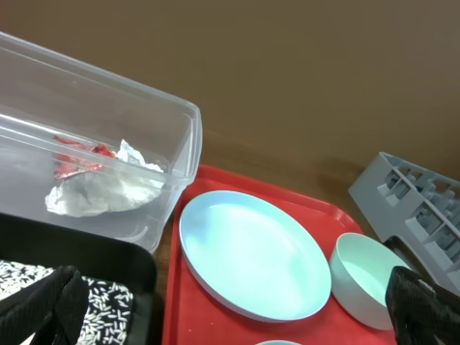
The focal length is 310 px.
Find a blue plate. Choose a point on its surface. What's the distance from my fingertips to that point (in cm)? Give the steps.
Where the fingertips would meet: pixel (234, 283), depth ≈ 9.5 cm
Blue plate: pixel (254, 257), depth ≈ 36.3 cm
Ahead = object depth − fingertip depth = 36.3 − 9.5 = 26.8 cm
Right of the fingertips ≈ 2.1 cm
Down from the fingertips ≈ 6.5 cm
Distance = √(ahead² + right² + down²) = √(26.8² + 2.1² + 6.5²) = 27.7 cm
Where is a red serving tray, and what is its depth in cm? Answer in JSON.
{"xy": [201, 324], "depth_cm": 26.8}
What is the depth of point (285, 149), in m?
0.667
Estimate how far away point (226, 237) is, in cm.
37.3
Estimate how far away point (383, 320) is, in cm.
31.7
